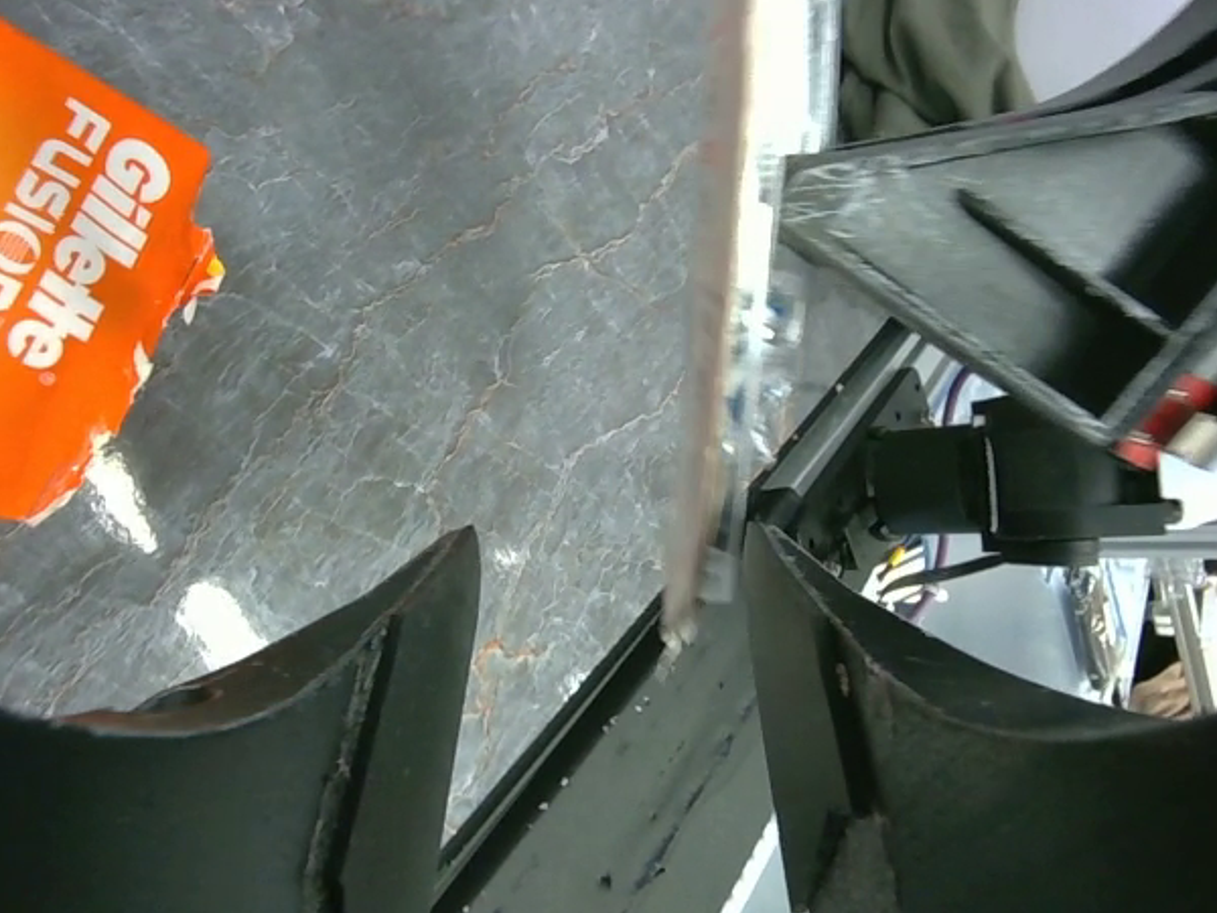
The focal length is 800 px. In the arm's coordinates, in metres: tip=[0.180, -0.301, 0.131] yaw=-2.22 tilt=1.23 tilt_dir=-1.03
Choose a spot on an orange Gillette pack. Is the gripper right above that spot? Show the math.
Orange Gillette pack: at (84, 248)
Spot straight below the gripper: (611, 548)
Gap right in the image ~ -0.071 m
Gap up in the image ~ 0.069 m
Image right, in the arm's axes = (cos(yaw), sin(yaw)) = (cos(-2.22), sin(-2.22)) = (-0.605, -0.797)
Image up, in the arm's axes = (-sin(yaw), cos(yaw)) = (0.797, -0.605)
Move = gap right * image right + gap up * image up = -0.071 * (-0.605, -0.797) + 0.069 * (0.797, -0.605) = (0.098, 0.015) m
Goal = tip + move = (0.180, -0.301) + (0.098, 0.015) = (0.278, -0.286) m
Distance to move = sqrt(0.098**2 + 0.015**2) = 0.099 m
Lined up (within 0.02 m)? 0.099 >= 0.02, so no
